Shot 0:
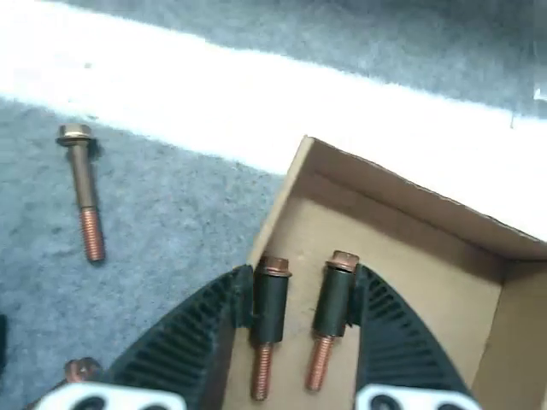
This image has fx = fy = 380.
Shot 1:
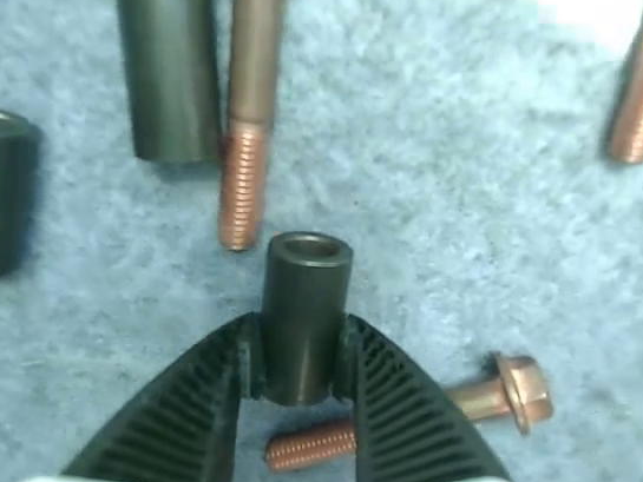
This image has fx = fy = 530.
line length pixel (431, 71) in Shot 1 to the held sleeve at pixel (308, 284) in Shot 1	5.1 centimetres
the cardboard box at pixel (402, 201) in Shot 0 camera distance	21.3 centimetres
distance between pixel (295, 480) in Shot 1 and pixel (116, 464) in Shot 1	8.7 centimetres
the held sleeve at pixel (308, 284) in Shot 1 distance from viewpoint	10.4 centimetres
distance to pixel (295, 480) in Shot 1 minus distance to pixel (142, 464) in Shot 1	7.5 centimetres
